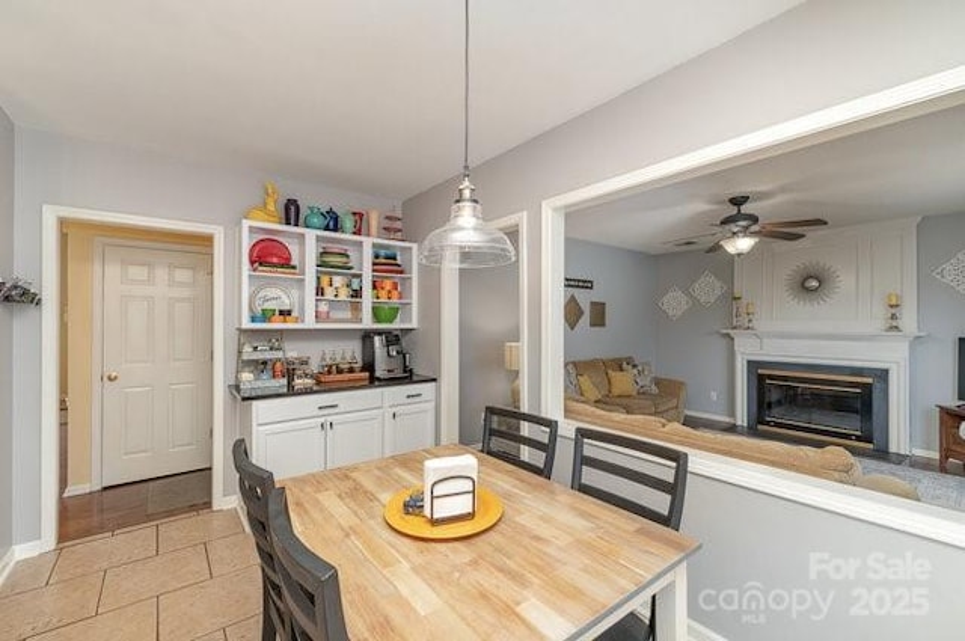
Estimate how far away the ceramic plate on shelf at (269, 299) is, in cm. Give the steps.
Edge pixels: (249, 298), (294, 298)
Real size ≈ 34.0 cm
Apparent size = 294 - 249 = 45 px
Focal length ≈ 410 px
Distance from the camera = focal length · real size / apparent size = 410 · 34.0 / 45 = 309.8 cm
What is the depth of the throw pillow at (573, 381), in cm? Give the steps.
Edge pixels: (569, 361), (573, 396)
Real size ≈ 40.8 cm
Apparent size = √((573 - 569)² + (396 - 361)²) = 35 px
Distance from the camera = focal length · real size / apparent size = 410 · 40.8 / 35 = 477.9 cm
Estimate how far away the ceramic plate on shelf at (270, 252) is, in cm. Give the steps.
Edge pixels: (248, 252), (291, 252)
Real size ≈ 32.5 cm
Apparent size = 291 - 248 = 43 px
Distance from the camera = focal length · real size / apparent size = 410 · 32.5 / 43 = 309.9 cm
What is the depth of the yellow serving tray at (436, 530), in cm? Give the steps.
Edge pixels: (383, 517), (504, 511)
Real size ≈ 37.3 cm
Apparent size = √((504 - 383)² + (517 - 511)²) = 121 px
Distance from the camera = focal length · real size / apparent size = 410 · 37.3 / 121 = 126.4 cm
